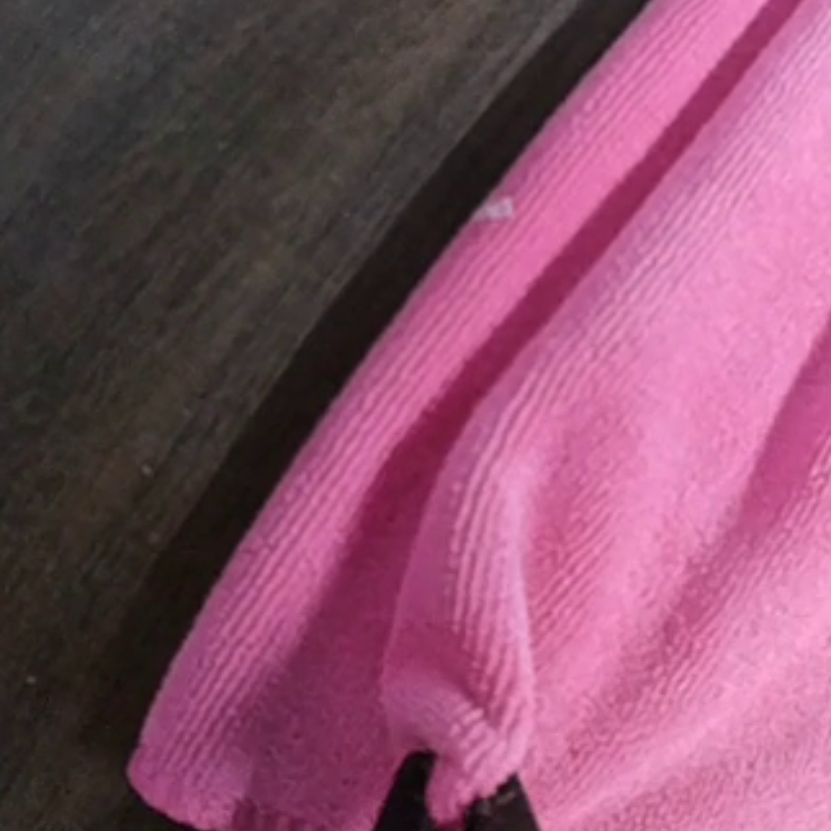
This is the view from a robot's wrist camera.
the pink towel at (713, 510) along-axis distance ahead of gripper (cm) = 3
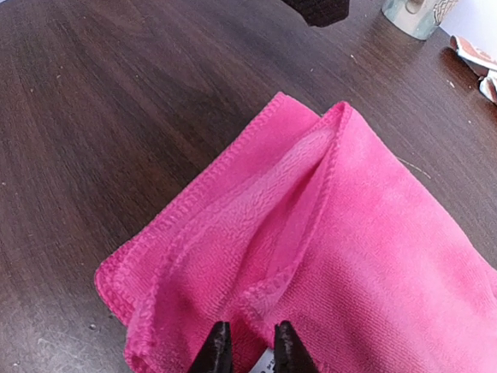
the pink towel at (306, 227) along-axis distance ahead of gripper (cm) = 3
